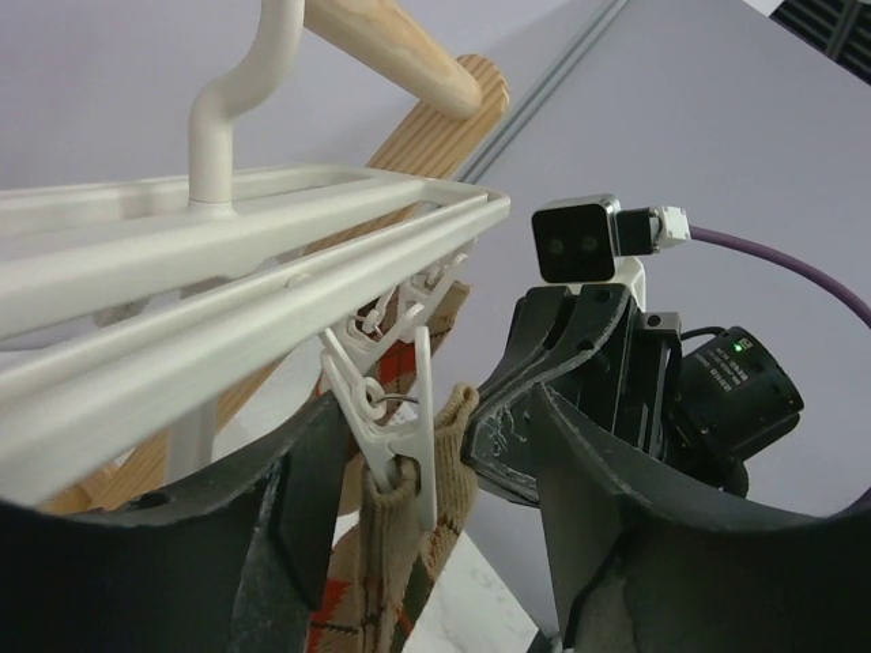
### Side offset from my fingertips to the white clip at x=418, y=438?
left by 0.6 centimetres

